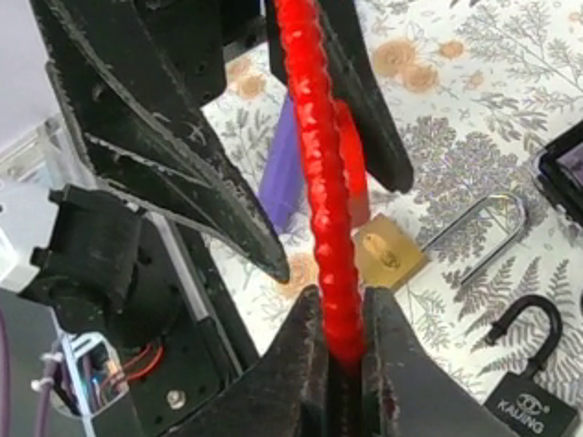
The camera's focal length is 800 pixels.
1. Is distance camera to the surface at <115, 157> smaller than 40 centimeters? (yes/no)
yes
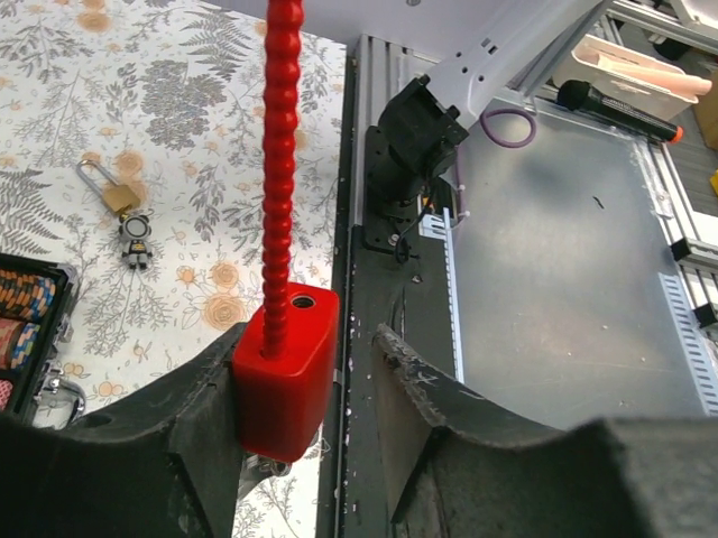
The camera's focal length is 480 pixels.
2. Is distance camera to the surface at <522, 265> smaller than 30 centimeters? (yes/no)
no
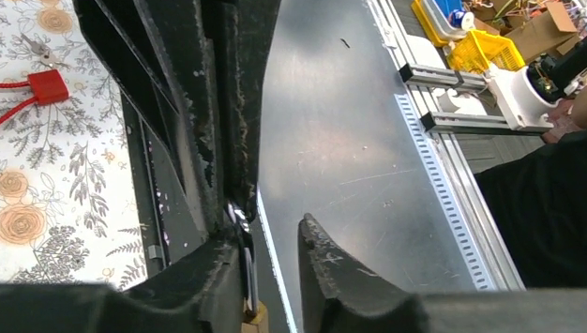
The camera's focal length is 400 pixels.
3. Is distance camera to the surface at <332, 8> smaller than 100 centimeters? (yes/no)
yes
